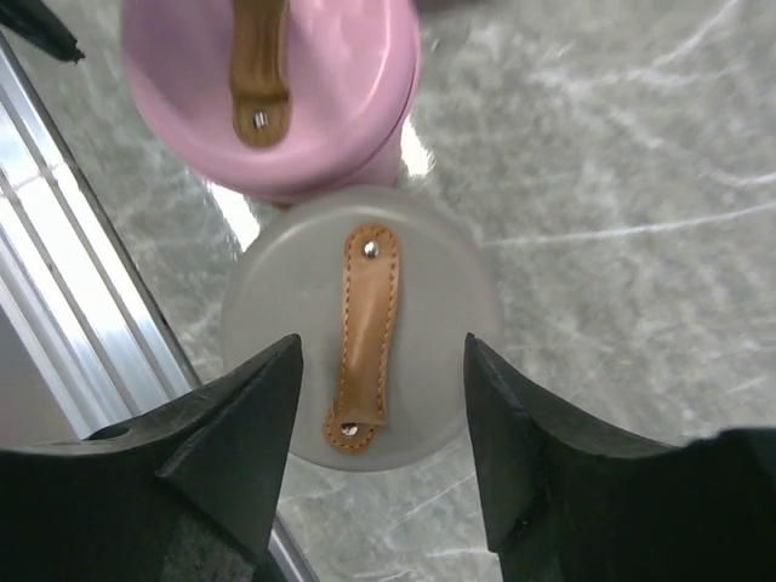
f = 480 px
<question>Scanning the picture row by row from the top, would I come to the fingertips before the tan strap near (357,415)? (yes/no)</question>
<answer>yes</answer>
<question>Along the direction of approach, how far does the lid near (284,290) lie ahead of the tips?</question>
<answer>2.6 cm</answer>
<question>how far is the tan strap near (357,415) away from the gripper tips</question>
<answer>3.1 cm</answer>
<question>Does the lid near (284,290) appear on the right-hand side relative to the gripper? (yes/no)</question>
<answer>no</answer>
